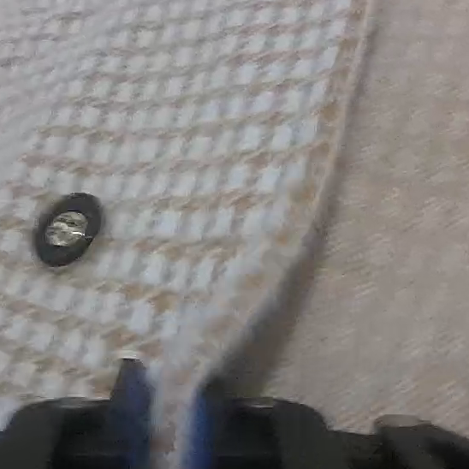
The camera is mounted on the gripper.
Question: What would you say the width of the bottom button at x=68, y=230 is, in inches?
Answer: About 1.0 in.

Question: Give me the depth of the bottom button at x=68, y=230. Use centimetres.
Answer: Close to 19.0 cm.

